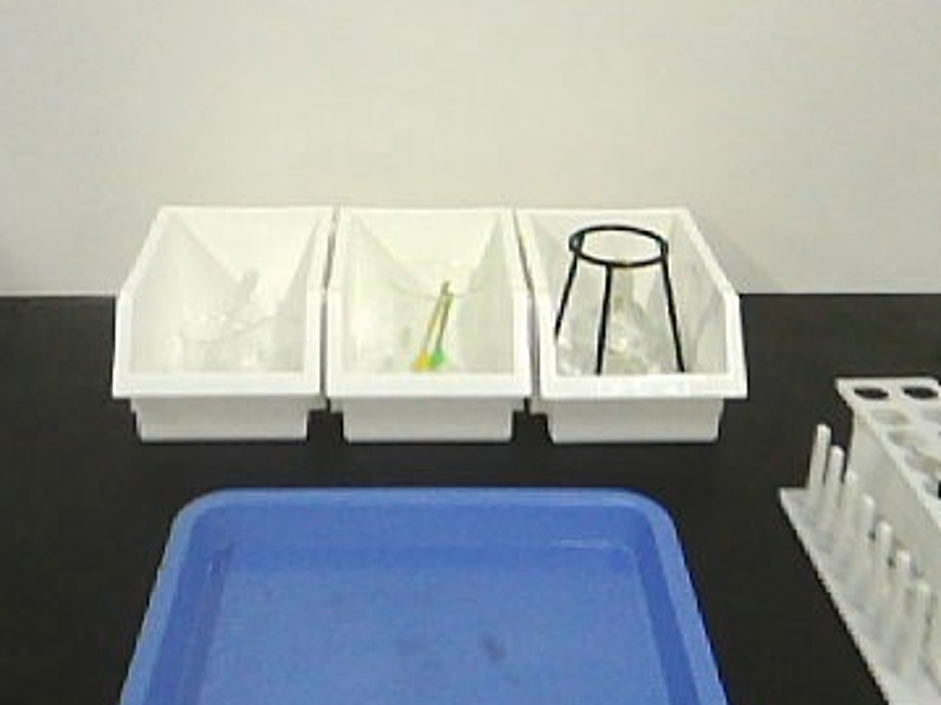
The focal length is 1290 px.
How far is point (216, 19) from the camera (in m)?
1.13
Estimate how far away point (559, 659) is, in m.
0.78
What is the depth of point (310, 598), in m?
0.83
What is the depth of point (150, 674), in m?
0.73
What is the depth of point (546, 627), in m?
0.81
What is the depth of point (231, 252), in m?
1.15
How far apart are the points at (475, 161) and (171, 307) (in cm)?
30.6
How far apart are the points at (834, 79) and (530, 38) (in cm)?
27.9
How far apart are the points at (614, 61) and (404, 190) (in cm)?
22.3
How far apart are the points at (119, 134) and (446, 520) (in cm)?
51.3
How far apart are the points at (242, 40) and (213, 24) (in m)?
0.03
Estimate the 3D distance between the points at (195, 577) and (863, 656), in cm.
41.8
